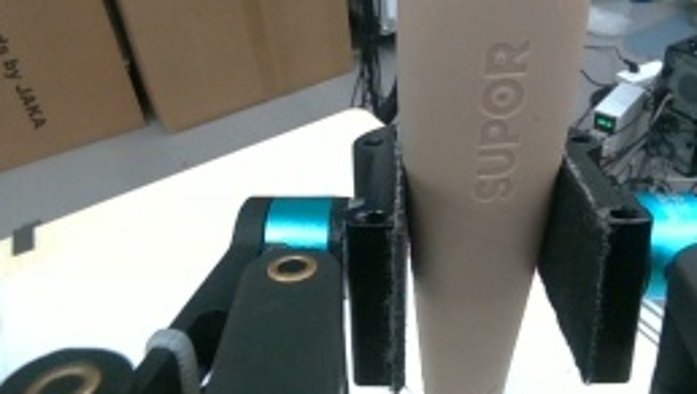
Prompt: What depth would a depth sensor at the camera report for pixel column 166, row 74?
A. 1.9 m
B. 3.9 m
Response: A.

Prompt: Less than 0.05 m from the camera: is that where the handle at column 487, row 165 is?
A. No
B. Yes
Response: A.

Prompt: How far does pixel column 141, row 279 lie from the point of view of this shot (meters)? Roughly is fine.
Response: 0.6 m

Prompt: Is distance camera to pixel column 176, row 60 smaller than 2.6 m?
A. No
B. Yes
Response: B.

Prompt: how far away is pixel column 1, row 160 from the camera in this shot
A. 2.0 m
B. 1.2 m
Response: A.

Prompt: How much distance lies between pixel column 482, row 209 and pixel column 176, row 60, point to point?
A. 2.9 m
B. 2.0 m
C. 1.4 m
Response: B.

